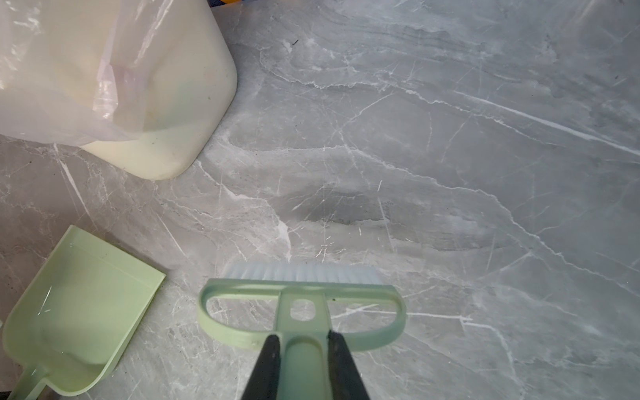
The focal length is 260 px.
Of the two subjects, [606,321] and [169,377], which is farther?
[169,377]

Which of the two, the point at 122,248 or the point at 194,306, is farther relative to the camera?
the point at 122,248

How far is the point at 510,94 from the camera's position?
11.03 inches

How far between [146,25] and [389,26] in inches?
10.77

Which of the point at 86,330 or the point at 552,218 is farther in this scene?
the point at 86,330

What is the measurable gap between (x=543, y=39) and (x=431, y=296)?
0.284 metres

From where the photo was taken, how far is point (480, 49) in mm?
303

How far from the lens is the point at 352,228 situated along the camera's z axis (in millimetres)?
258

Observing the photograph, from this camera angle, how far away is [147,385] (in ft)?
0.780

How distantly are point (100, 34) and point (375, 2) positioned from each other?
12.52 inches

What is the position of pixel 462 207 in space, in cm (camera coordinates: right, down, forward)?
(12.8, 0.6, 25.1)

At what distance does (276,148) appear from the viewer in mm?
300

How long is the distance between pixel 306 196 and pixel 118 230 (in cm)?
22.4

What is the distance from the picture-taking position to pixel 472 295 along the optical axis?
0.227 metres

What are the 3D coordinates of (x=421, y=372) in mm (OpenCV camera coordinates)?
(78, 126, 215)

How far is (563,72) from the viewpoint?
280 millimetres

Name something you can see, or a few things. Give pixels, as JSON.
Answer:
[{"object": "brush", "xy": [303, 285]}]

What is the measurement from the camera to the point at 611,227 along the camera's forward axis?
23.0 cm
